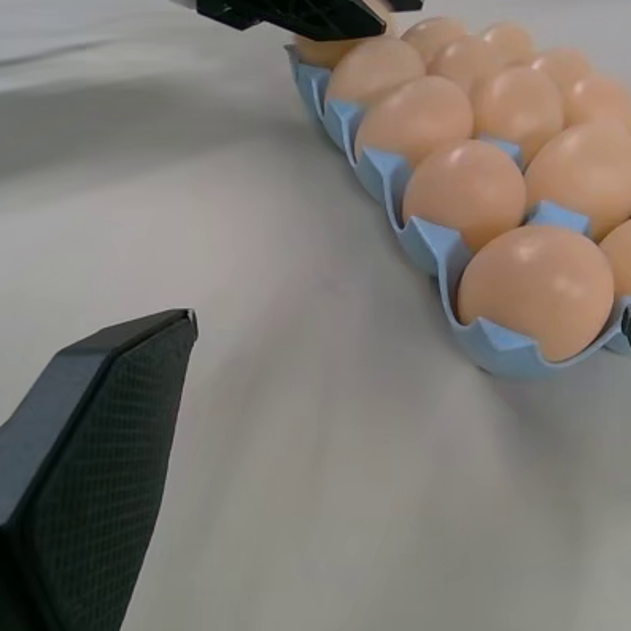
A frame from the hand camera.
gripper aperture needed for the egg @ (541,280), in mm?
Somewhere near 40 mm.

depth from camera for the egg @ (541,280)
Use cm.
Roughly 16.9 cm.

